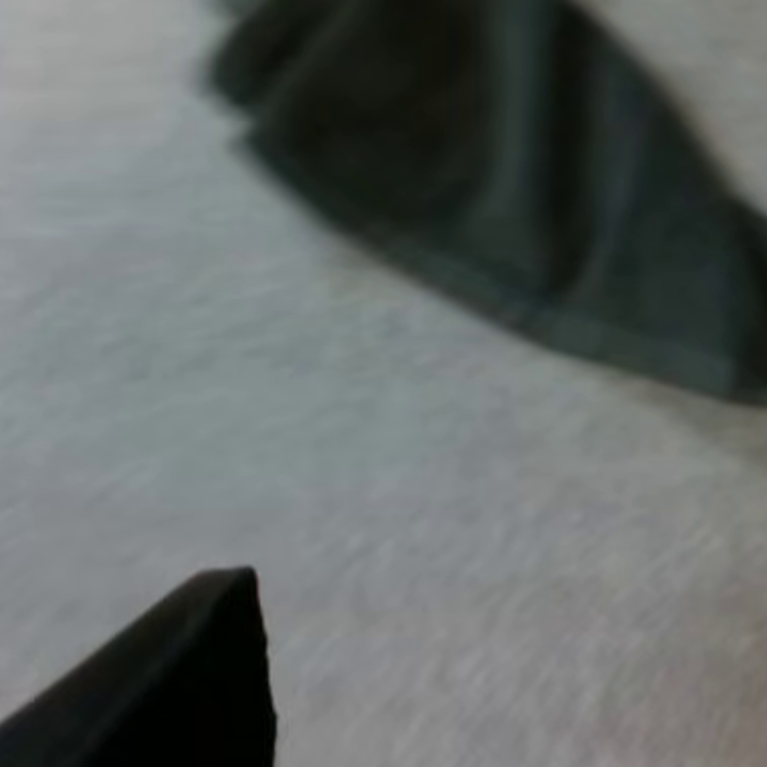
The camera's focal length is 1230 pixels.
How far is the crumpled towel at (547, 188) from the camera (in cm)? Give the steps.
Physical size ≈ 10.8 cm
Opposite edges: (431, 288), (665, 89)
Size in pixels = sqrt((665 - 431)^2 + (288 - 89)^2) = 307 px
Depth = focal length * physical size / size in pixels = 1230 * 10.8 / 307 = 43.3 cm
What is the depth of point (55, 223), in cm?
46.9
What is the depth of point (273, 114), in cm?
43.3
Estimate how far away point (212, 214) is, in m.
0.465
